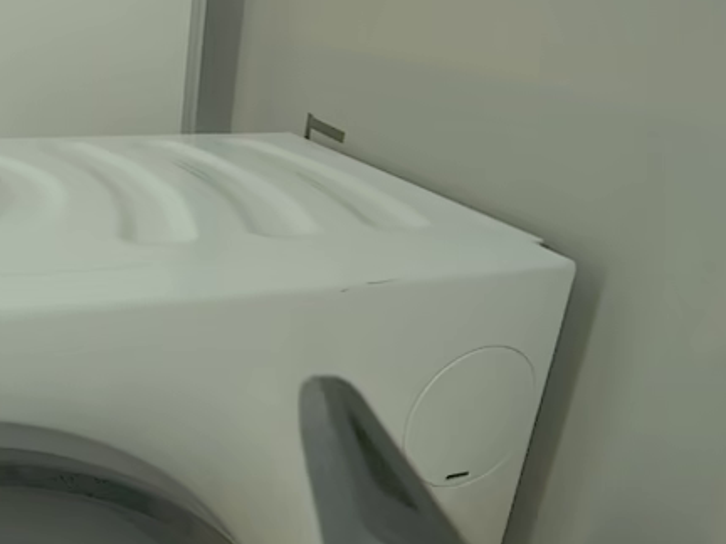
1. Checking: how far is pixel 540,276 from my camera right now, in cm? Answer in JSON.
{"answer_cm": 48.9}
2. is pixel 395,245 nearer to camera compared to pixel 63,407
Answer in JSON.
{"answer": false}
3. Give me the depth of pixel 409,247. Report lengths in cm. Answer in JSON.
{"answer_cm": 47.9}
